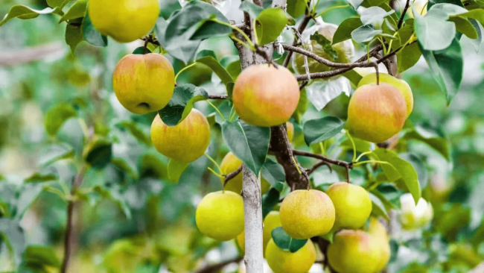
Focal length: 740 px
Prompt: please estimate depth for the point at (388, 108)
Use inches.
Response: Approx. 37.9 inches

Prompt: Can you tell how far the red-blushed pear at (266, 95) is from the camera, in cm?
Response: Approx. 85.7 centimeters

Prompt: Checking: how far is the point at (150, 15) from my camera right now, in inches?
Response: Approx. 35.5 inches

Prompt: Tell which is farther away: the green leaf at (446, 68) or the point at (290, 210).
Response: The point at (290, 210)

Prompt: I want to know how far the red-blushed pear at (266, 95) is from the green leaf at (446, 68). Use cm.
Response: Approx. 23.0 centimeters

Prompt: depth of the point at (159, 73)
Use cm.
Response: Approx. 96.3 centimeters

